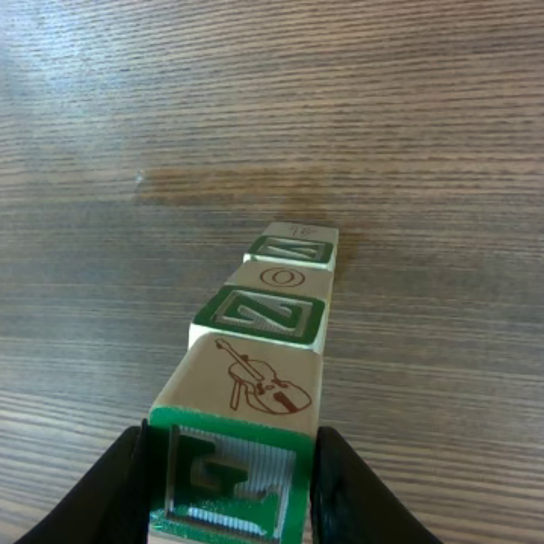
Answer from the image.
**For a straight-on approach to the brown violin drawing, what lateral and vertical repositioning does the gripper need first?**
right: 0.8 cm; up: 1.1 cm

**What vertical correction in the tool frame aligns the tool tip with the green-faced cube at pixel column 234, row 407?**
up: 1.2 cm

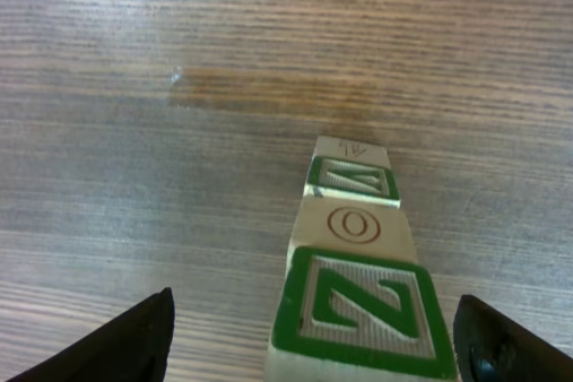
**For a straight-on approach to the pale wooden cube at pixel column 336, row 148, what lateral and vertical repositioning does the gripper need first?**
right: 0.9 cm; up: 1.9 cm

